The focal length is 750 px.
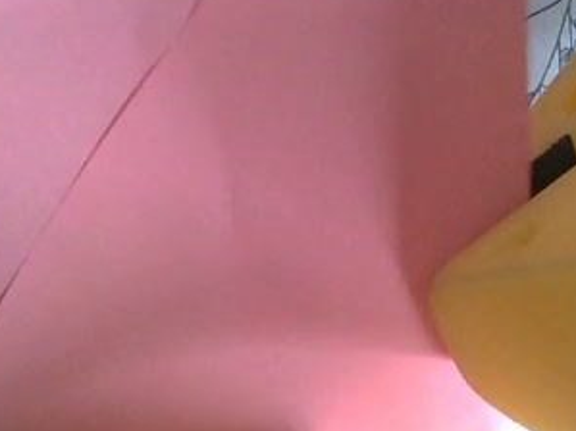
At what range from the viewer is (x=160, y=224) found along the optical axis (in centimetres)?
8.5

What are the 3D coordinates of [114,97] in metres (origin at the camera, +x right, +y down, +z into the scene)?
(-0.019, -0.013, 0.084)

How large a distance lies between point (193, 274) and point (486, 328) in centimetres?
3.4

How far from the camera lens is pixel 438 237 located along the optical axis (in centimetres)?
9.3

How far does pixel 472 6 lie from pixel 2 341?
0.07m

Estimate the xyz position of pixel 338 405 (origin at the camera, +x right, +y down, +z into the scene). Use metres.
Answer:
(0.007, 0.025, 0.098)

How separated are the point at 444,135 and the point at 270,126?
2.1 cm

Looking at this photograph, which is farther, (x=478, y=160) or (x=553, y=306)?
(x=478, y=160)

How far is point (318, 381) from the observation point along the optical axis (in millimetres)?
96

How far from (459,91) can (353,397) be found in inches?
1.65

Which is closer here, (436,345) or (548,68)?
(436,345)

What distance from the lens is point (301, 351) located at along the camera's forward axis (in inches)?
3.72

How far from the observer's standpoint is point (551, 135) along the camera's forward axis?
0.08m

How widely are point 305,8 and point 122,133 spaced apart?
26 mm

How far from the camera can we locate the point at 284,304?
93 mm

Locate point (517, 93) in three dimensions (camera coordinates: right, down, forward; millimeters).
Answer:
(29, -15, 94)

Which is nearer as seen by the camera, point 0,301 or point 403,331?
point 0,301

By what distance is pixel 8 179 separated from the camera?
3.05 inches

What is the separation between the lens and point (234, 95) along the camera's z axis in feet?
0.29

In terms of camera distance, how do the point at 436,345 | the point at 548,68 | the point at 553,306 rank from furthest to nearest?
the point at 548,68
the point at 436,345
the point at 553,306

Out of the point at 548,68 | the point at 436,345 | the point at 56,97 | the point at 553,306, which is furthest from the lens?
the point at 548,68

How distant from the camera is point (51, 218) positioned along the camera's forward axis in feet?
0.26
